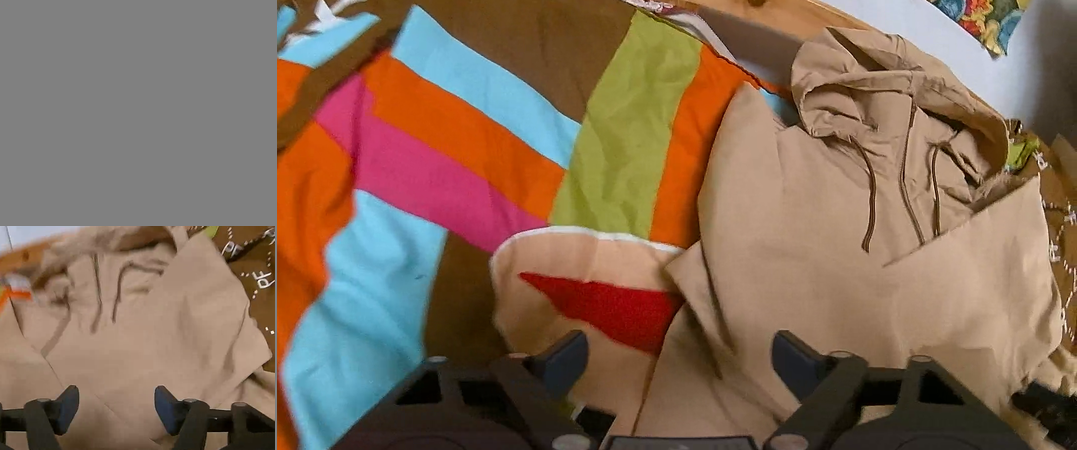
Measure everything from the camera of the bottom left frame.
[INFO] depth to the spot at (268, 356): 21.1 cm
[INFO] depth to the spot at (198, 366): 26.7 cm
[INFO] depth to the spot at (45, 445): 5.9 cm
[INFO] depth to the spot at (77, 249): 42.3 cm
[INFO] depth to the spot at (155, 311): 32.0 cm
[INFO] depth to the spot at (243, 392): 21.5 cm
